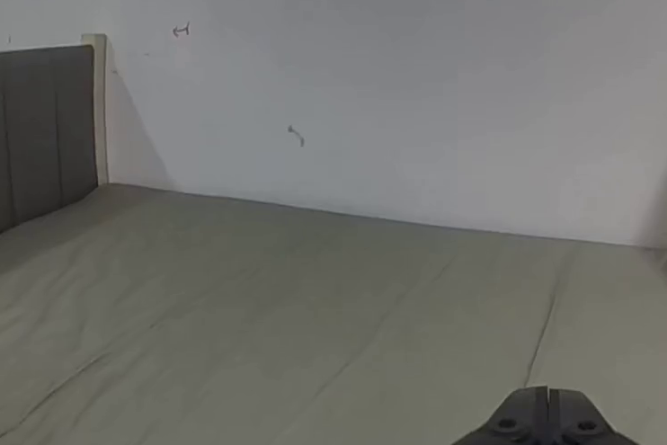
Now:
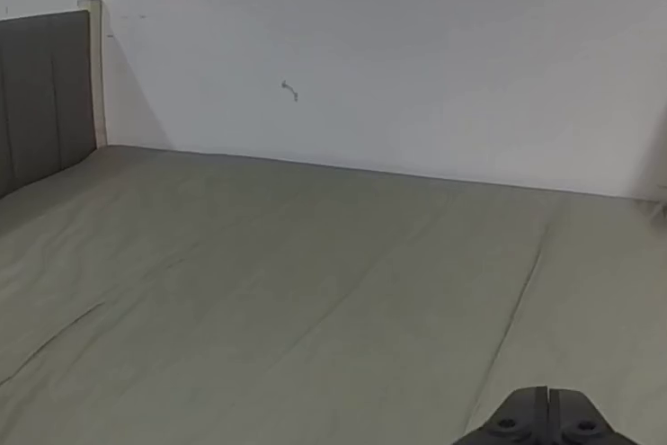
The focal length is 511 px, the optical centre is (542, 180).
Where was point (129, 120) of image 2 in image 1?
[132, 158]
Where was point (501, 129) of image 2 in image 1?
[509, 178]
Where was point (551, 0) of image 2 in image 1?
[560, 48]
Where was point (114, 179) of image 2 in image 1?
[117, 220]
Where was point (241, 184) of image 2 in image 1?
[246, 230]
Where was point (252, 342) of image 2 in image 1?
[265, 400]
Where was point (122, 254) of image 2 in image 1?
[127, 301]
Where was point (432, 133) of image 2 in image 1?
[440, 181]
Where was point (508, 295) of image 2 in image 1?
[523, 350]
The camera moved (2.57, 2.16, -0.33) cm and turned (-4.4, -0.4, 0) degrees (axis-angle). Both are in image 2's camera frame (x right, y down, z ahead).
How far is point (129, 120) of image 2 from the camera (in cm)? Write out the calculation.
Same point in image 1: (132, 158)
Lens distortion: too large to triangulate
Depth by eye ≈ 105.5 cm
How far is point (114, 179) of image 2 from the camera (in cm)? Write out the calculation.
Same point in image 1: (117, 220)
Lens distortion: too large to triangulate
Depth by eye ≈ 84.3 cm
